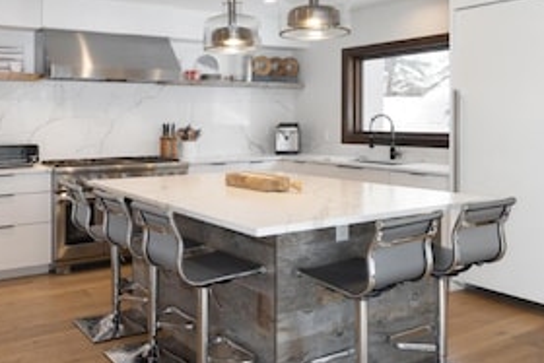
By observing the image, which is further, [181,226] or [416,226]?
[181,226]

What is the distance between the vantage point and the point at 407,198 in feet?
9.69

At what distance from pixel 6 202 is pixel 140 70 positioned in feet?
5.39

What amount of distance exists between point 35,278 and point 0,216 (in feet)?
1.89

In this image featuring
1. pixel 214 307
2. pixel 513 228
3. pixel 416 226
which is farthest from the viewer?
pixel 513 228

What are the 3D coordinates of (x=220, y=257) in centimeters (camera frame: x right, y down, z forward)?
(-25, 35, 286)

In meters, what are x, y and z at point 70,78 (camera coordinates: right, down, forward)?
(-1.74, -0.89, 4.93)

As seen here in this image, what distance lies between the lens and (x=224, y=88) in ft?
20.6

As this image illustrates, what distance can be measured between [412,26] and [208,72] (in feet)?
7.05

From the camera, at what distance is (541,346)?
11.6 feet

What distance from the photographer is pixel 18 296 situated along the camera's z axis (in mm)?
4260

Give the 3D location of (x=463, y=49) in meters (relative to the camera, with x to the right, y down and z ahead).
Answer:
(1.37, -0.97, 4.30)

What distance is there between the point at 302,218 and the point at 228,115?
421 centimetres

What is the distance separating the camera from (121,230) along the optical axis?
117 inches

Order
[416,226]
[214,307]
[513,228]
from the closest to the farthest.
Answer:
[416,226] < [214,307] < [513,228]

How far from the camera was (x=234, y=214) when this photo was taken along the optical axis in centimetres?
242

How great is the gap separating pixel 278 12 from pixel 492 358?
3912 mm

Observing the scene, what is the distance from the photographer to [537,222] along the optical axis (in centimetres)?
399

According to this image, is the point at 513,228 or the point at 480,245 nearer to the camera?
the point at 480,245

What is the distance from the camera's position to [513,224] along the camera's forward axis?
13.6ft

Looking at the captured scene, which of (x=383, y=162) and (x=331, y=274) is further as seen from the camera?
(x=383, y=162)

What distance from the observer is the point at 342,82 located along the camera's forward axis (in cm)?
611

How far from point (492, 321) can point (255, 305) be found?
188 cm
